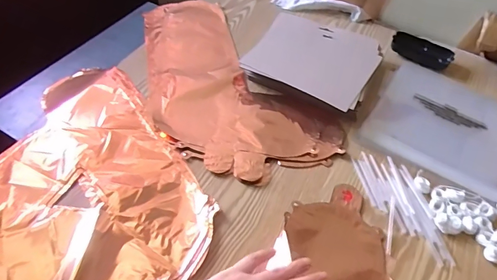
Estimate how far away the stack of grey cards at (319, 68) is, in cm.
65.5
